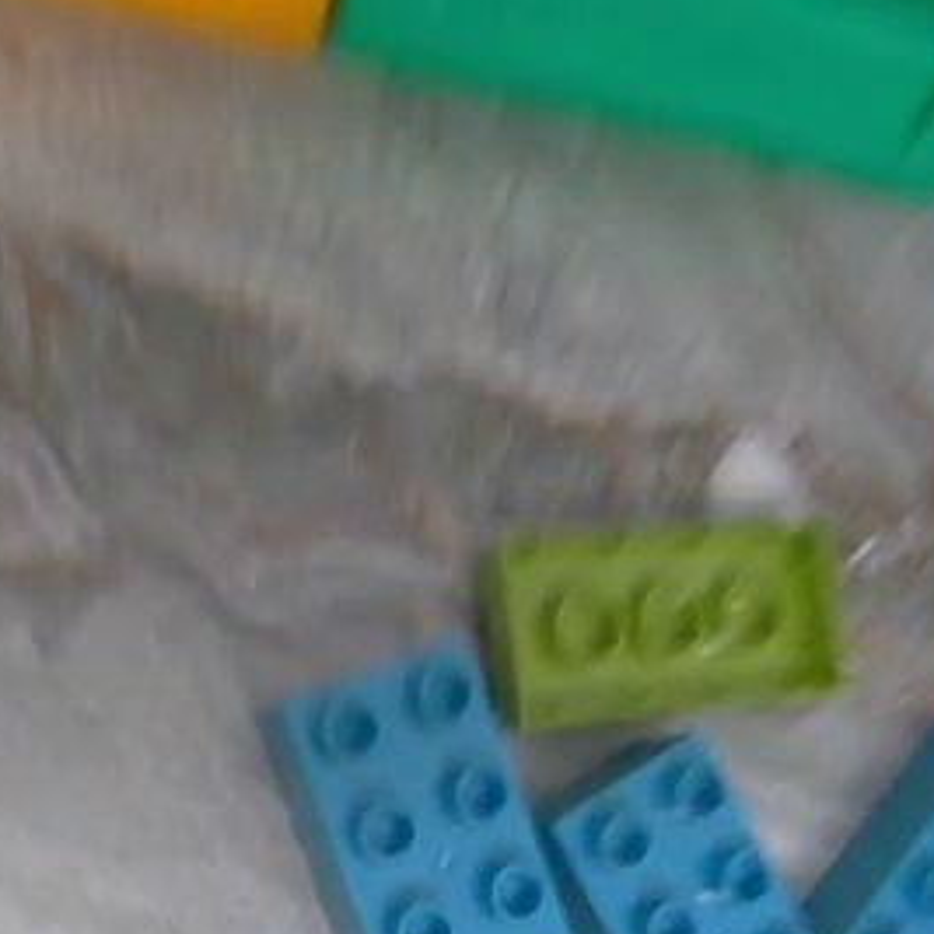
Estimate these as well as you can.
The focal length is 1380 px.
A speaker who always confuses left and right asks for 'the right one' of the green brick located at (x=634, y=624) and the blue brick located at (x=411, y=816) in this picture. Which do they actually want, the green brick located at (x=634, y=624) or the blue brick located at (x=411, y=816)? the blue brick
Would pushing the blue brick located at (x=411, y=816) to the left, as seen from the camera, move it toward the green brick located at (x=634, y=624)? no
